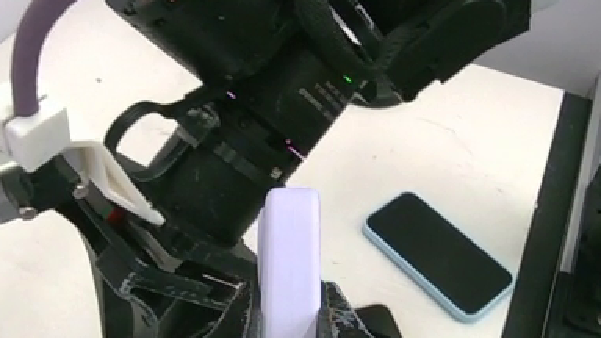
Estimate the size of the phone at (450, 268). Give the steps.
Actual size ≈ 14.7 cm
Endpoints: (379, 209), (494, 304)
Size in pixels = √((494 − 379)² + (304 − 209)²) = 149 px
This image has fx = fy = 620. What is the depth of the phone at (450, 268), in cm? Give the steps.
Depth = focal length × actual size / size in pixels = 620 × 14.7 / 149 = 61.2 cm
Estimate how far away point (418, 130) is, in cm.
72.8
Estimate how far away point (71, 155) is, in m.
0.218
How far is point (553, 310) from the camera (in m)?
0.577
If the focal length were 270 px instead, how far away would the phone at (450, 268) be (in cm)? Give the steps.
Depth = focal length × actual size / size in pixels = 270 × 14.7 / 149 = 26.6 cm
